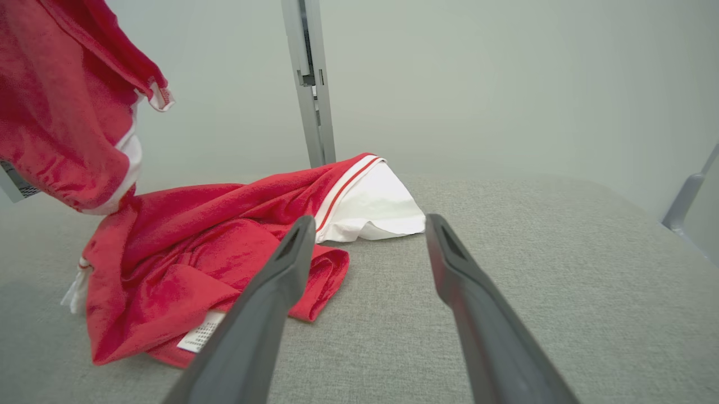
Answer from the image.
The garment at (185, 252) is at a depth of 253 millimeters.
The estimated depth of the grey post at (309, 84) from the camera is 673 millimeters.
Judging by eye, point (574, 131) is 653 millimeters from the camera.
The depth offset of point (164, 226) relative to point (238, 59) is -415 millimeters.
